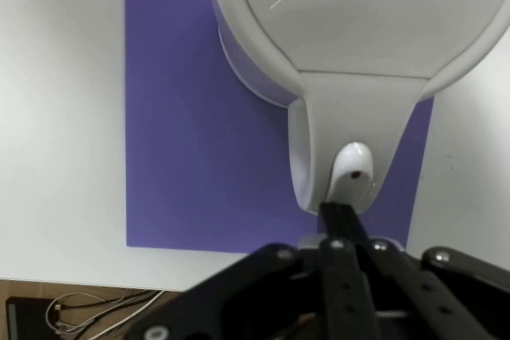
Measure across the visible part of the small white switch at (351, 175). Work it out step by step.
True size: about 1.8 cm
Endpoints: (331, 172), (373, 180)
Size in the image = sqrt((373 - 331)^2 + (180 - 172)^2) = 43 px
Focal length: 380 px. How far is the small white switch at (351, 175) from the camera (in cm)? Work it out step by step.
Distance from the camera = focal length * true size / size in the image = 380 * 1.8 / 43 = 15.9 cm
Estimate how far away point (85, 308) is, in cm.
114.0
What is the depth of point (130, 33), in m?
0.299
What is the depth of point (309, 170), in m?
0.168
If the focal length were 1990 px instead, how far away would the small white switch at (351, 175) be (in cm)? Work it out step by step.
Distance from the camera = focal length * true size / size in the image = 1990 * 1.8 / 43 = 83.3 cm
